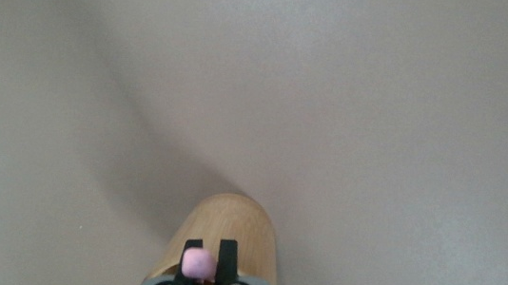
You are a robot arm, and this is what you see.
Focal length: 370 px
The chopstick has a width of 1.3 cm.
